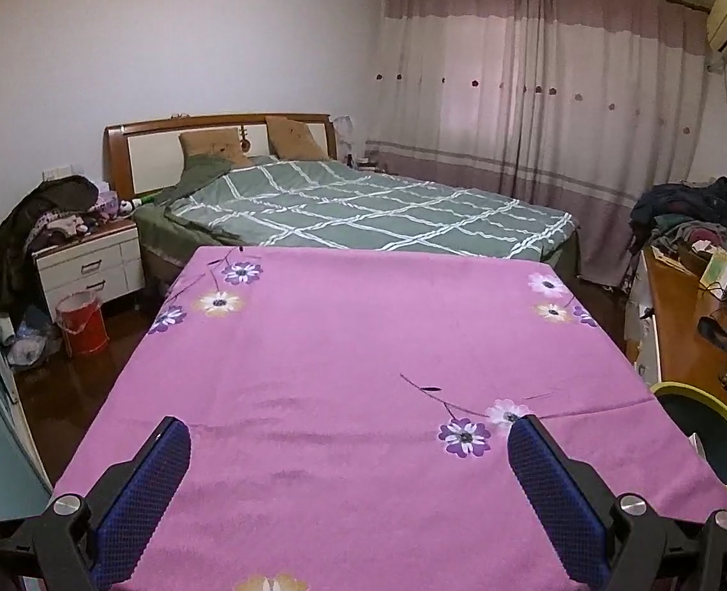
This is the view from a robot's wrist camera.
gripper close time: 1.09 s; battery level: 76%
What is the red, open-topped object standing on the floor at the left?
A bucket or waste bin
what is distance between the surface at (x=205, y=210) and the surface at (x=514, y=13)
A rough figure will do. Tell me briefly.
Looks like 2.9m.
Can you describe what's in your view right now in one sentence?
A pink cloth with a floral print is spread out in front of my gripper, in a bedroom with a made bed, long curtains and cluttered furniture on both sides.
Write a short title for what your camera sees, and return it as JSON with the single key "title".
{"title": "Bedroom with a Flowered Cloth in the Foreground"}
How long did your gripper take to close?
1.09 s
